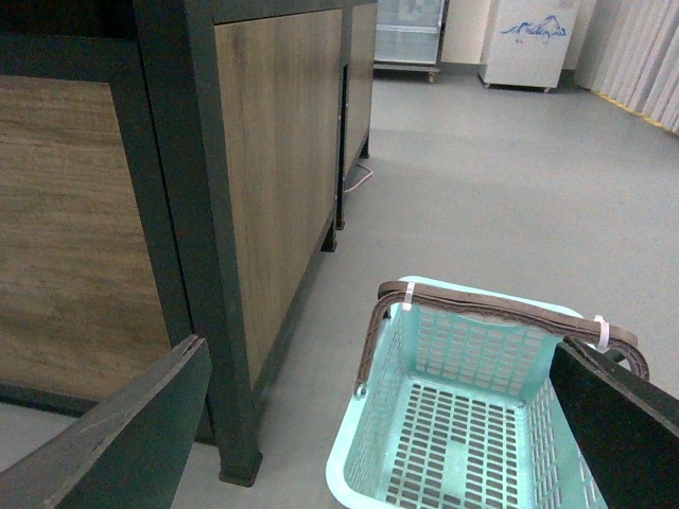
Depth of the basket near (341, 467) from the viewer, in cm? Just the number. 40.6
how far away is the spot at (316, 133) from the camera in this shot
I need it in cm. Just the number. 81.0
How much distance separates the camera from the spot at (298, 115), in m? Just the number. 0.660
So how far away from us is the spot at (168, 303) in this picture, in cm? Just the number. 44.4
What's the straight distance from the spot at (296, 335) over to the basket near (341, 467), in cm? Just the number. 47.0
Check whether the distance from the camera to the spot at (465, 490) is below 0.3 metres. No
